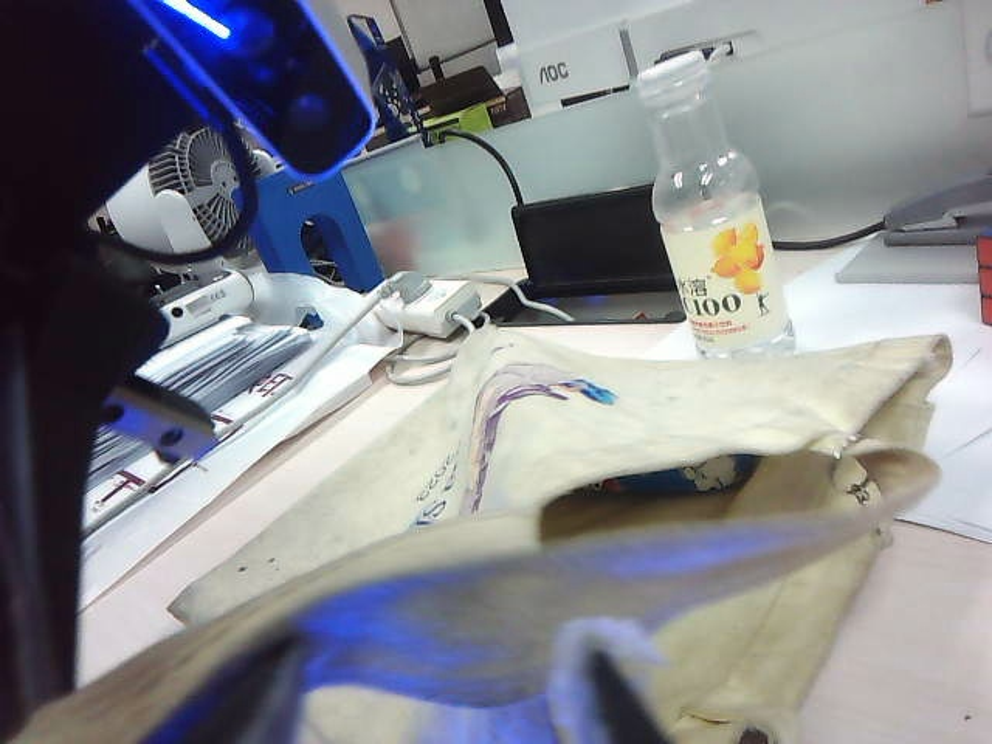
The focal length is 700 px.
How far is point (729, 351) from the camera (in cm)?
46.6
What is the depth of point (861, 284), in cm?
53.0
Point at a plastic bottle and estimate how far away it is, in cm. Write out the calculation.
Pixel: (707, 200)
Endpoints: (659, 220), (760, 197)
Size in pixels = sqrt((760 - 659)^2 + (220 - 197)^2) = 104 px
Real size: about 6.2 cm
Depth = focal length * real size / size in pixels = 700 * 6.2 / 104 = 41.7 cm
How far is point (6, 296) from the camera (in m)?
0.127
